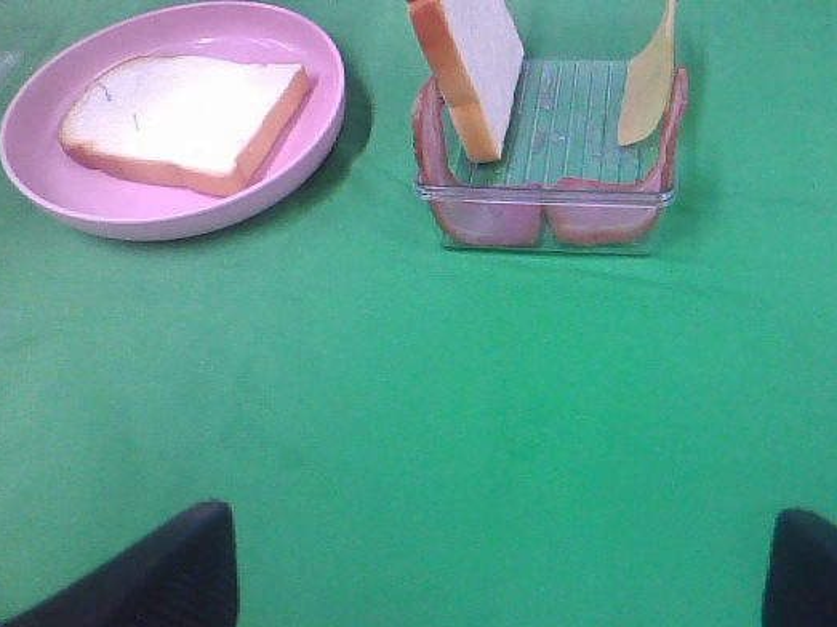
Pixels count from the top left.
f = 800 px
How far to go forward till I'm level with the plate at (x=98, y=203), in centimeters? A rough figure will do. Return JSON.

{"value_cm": 38}

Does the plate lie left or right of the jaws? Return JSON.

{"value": "left"}

